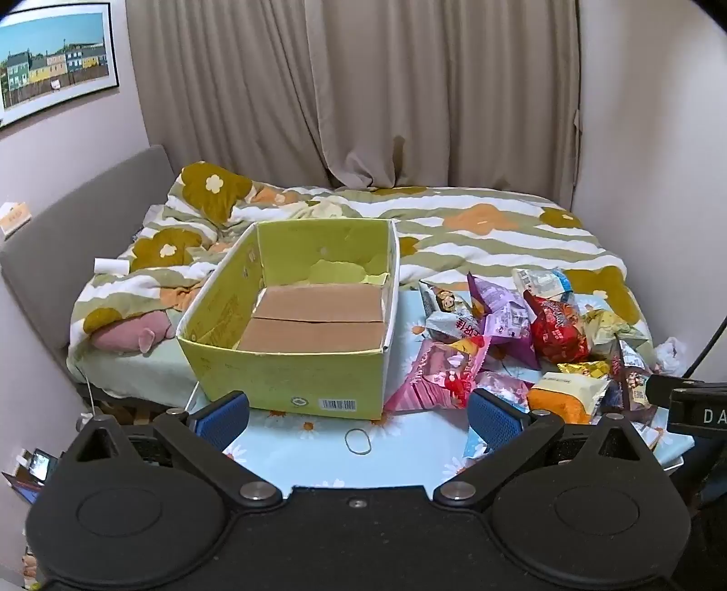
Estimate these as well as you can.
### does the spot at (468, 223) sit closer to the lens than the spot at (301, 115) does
yes

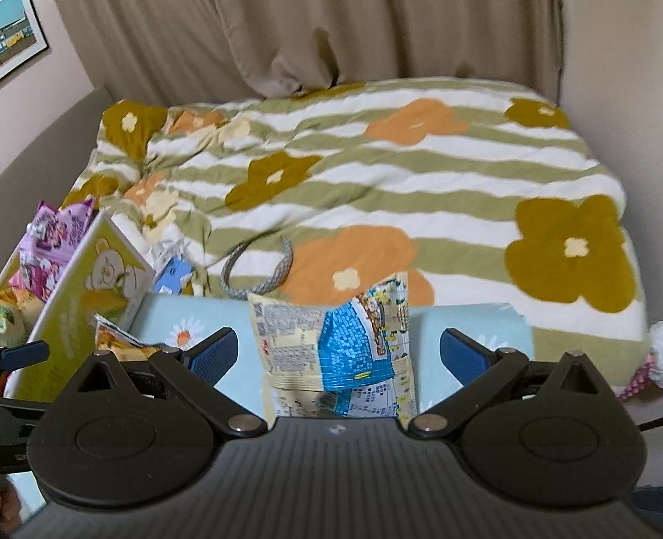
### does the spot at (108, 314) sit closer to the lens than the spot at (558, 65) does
yes

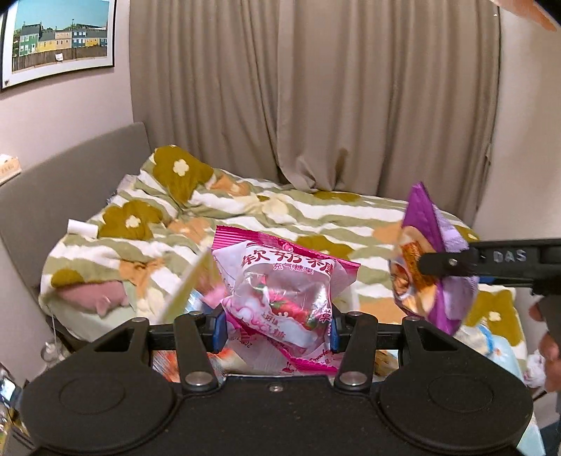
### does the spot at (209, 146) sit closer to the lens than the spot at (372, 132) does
no

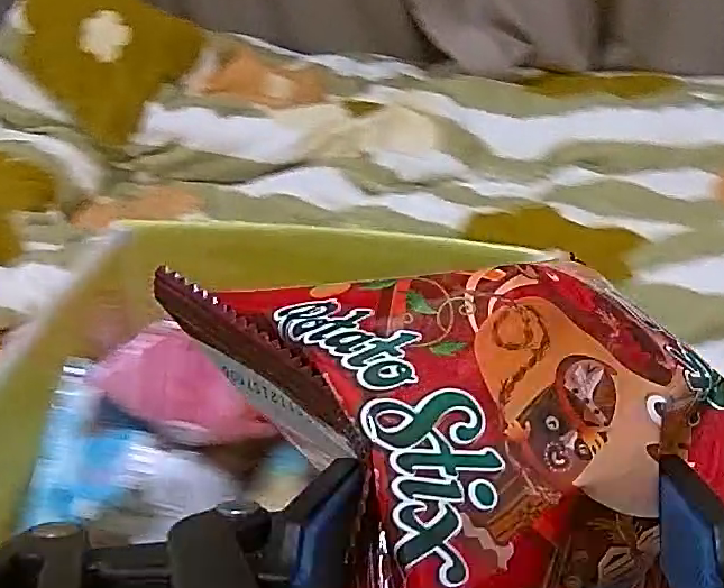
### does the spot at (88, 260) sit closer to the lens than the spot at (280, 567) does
no

